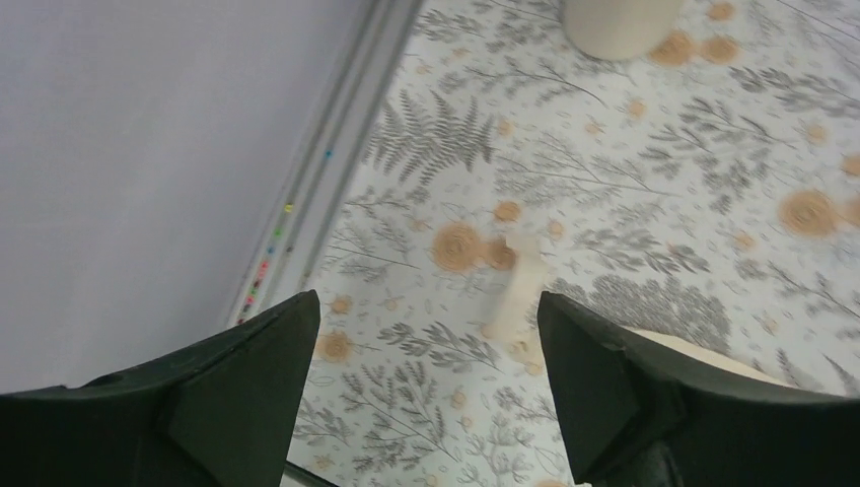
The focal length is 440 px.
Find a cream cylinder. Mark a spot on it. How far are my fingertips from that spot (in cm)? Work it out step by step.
Where the fingertips would meet: at (425, 303), depth ≈ 14.9 cm
Cream cylinder: at (617, 29), depth ≈ 35.8 cm
Ahead = object depth − fingertip depth = 35.8 − 14.9 = 20.9 cm
Right of the fingertips ≈ 15.6 cm
Down from the fingertips ≈ -20.0 cm
Distance = √(ahead² + right² + down²) = √(20.9² + 15.6² + (-20.0)²) = 32.9 cm
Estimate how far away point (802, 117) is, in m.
0.355
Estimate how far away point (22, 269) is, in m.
0.274
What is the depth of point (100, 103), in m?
0.285
